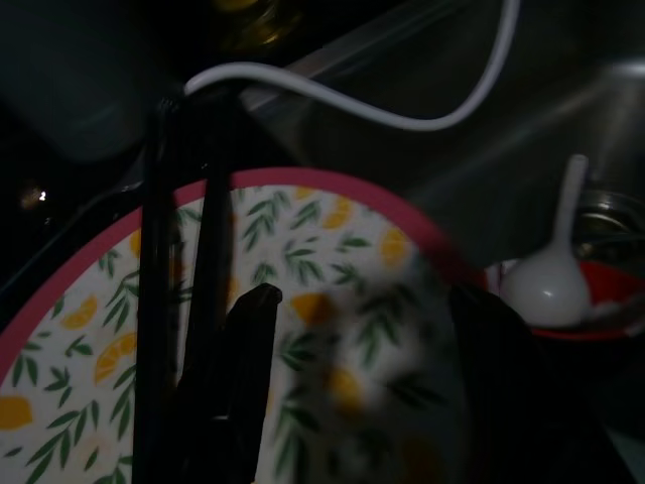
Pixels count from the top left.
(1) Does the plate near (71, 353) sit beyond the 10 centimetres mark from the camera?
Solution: Yep
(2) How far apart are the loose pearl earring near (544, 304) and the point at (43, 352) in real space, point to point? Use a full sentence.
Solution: This image doesn't seem to have a loose pearl earring in it.
